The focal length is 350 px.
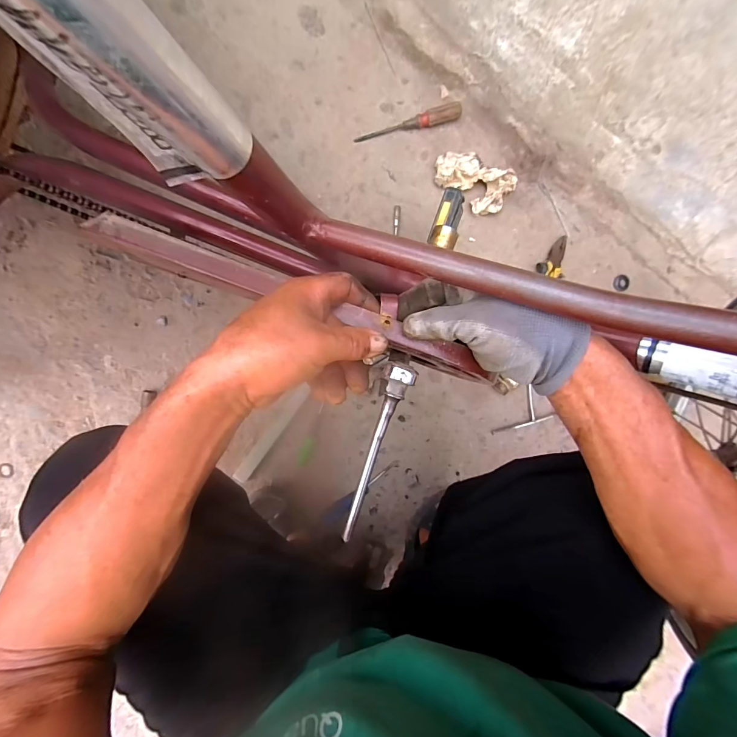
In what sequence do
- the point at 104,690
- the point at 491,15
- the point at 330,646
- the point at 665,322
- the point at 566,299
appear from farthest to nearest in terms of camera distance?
the point at 491,15 → the point at 330,646 → the point at 104,690 → the point at 566,299 → the point at 665,322

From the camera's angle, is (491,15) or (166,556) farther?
(491,15)

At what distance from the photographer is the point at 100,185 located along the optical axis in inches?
14.17

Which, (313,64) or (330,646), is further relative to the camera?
(313,64)

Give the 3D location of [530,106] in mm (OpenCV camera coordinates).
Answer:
(314, -500, 679)

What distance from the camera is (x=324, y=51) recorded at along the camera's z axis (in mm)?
668

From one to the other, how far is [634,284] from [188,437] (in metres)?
0.868

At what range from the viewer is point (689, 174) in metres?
0.667

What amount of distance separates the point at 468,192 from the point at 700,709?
2.410 feet

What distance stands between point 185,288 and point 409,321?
55.7 cm

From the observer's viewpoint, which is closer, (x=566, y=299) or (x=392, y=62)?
(x=566, y=299)

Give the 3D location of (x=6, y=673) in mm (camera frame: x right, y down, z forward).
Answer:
(-220, 187, 215)

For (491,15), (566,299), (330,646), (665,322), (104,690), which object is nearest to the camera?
(665,322)

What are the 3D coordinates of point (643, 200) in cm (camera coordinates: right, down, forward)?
(55.5, -33.4, 69.3)

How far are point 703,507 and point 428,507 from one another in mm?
535

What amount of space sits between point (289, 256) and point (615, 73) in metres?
0.725

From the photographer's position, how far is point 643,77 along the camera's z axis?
634 mm

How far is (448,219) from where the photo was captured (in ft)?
1.741

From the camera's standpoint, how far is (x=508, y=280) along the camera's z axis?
229mm

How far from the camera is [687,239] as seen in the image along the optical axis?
712mm

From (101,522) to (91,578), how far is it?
38 mm

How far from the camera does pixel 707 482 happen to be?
226mm

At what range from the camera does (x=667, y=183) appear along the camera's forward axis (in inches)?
26.77
